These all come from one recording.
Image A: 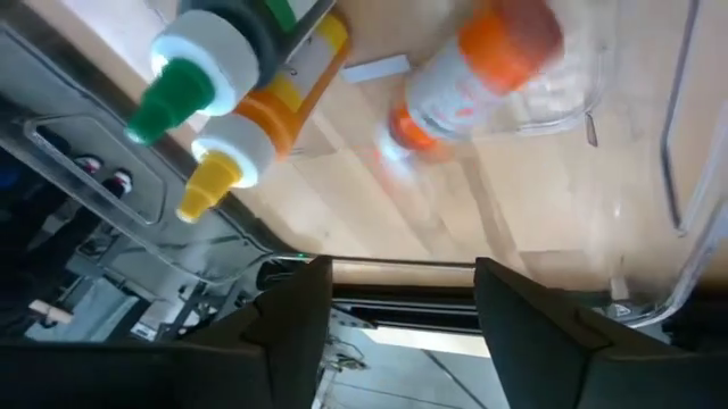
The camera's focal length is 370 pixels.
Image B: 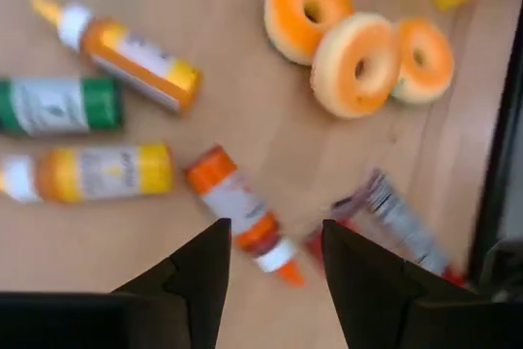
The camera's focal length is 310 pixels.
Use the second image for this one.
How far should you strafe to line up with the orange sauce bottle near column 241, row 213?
Left by 14 mm
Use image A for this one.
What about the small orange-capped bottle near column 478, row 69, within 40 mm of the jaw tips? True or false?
False
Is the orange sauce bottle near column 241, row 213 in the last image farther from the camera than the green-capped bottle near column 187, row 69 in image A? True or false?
True
